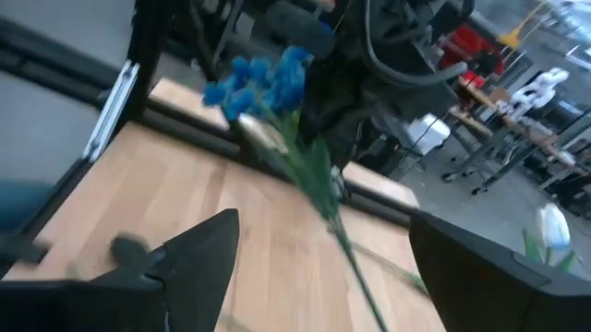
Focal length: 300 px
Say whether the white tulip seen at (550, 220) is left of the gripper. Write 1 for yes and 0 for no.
0
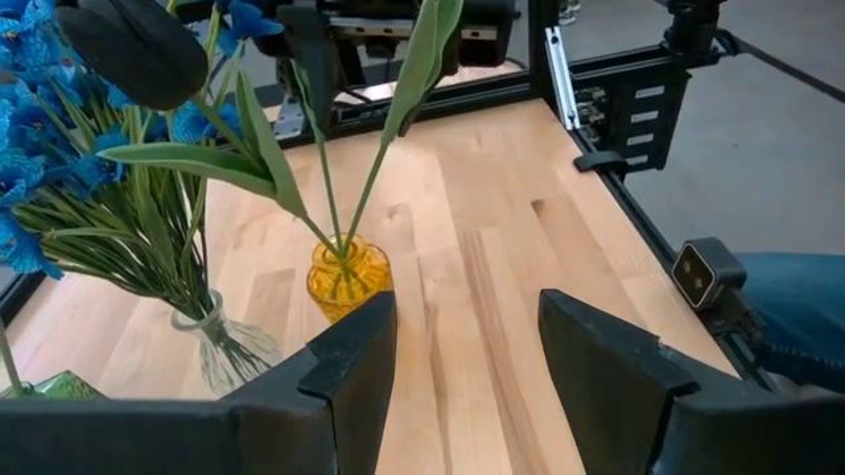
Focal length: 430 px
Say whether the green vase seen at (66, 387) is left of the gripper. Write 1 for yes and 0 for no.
1
